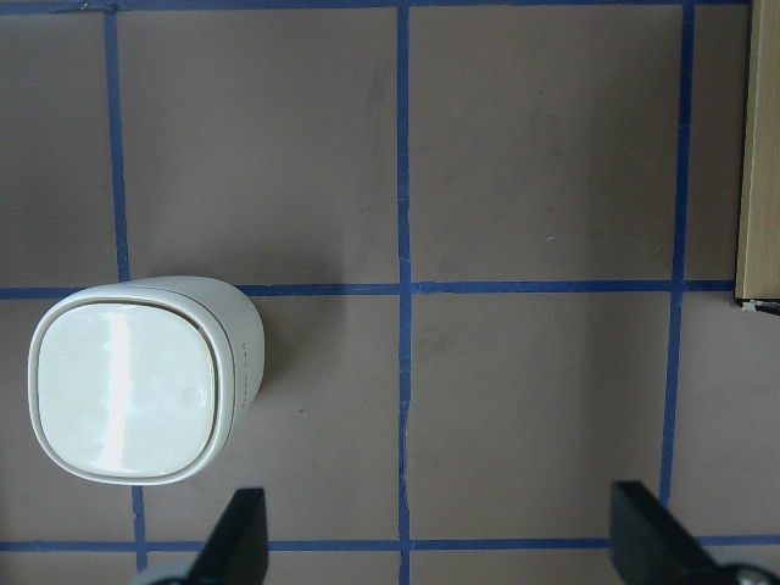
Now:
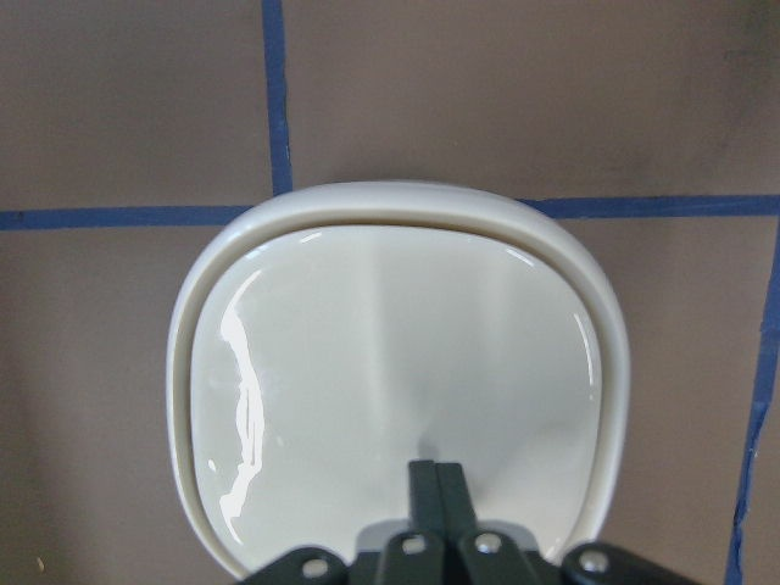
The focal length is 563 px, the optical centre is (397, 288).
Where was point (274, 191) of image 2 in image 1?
[118, 279]
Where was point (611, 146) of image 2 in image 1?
[305, 257]
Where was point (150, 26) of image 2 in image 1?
[50, 189]
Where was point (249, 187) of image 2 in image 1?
[104, 276]
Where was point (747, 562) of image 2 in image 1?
[411, 503]
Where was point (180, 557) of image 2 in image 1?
[59, 510]
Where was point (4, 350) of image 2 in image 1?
out of view
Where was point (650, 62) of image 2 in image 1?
[321, 213]
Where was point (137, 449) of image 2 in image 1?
[33, 436]
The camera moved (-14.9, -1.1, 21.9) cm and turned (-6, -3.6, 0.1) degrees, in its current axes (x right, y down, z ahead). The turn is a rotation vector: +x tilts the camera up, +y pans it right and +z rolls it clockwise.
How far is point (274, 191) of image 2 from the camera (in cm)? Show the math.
Same point in image 1: (118, 279)
Lens distortion: small
With the camera's turn undone = (118, 279) rotated by (6, 3.6, -0.1) degrees = (159, 221)
Disparity in x = 159 - 274 = -115 px
Pixels from centre = 159 - 397 = -238 px
Depth = (focal length * move right - pixels from centre * move ahead) / disparity = (563 * (-14.9) - (-238) * 21.9) / (-115) = (-8388.7 - (-5212.2)) / (-115) = -3176.5 / (-115) = 27.6 cm
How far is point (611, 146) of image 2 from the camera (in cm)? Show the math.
Same point in image 1: (305, 257)
Lens distortion: small
With the camera's turn undone = (305, 257) rotated by (6, 3.6, -0.1) degrees = (340, 198)
Disparity in x = 340 - 611 = -271 px
Pixels from centre = 340 - 397 = -57 px
Depth = (focal length * move right - pixels from centre * move ahead) / disparity = (563 * (-14.9) - (-57) * 21.9) / (-271) = (-8388.7 - (-1248.3)) / (-271) = -7140.4 / (-271) = 26.3 cm
